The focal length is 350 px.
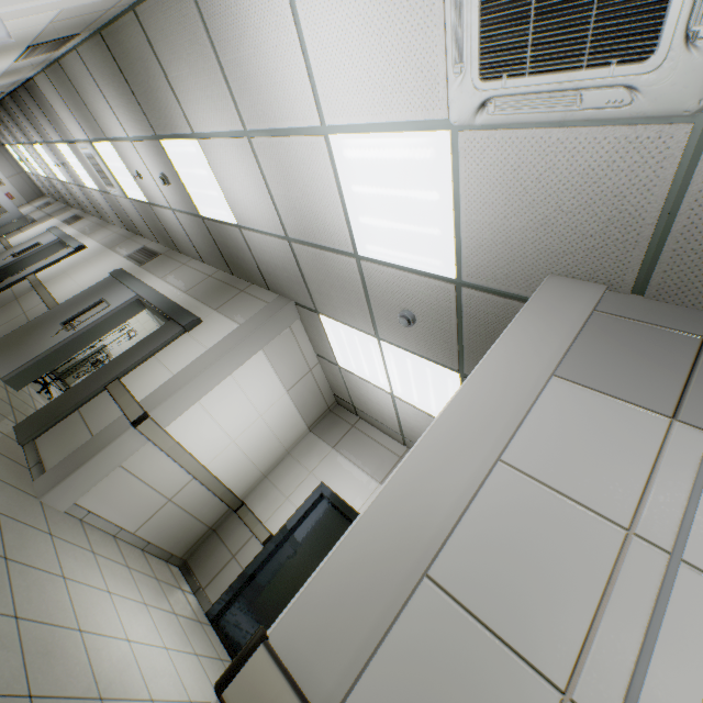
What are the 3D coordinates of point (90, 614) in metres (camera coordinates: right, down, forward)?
(-1.96, 1.98, 2.64)

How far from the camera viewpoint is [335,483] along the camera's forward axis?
521cm

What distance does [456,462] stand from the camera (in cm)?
137

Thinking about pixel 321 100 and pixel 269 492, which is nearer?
pixel 321 100

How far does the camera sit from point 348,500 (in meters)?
4.99

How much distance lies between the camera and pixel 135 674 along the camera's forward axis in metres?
2.53

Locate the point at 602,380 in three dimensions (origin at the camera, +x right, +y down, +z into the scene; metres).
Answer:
(1.07, 0.12, 1.50)

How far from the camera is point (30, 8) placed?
1.97m

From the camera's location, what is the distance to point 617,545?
1.09 m

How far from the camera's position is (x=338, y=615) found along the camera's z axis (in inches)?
43.7

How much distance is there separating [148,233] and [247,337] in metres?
4.91

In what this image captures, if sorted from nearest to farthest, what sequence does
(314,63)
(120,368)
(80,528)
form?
(314,63) → (80,528) → (120,368)

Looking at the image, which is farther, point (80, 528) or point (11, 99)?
point (11, 99)

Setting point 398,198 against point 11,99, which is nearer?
point 398,198

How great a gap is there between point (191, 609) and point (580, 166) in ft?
18.1

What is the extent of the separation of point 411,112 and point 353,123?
0.46m

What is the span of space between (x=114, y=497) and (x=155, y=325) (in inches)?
248

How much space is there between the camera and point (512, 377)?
1581 mm

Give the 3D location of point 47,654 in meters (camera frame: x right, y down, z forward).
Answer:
(-1.79, 1.78, 2.07)

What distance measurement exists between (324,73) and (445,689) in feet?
9.56

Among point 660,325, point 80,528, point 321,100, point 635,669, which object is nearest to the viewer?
point 635,669

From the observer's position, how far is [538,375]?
1.56 m

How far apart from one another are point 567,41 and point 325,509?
5.24 meters
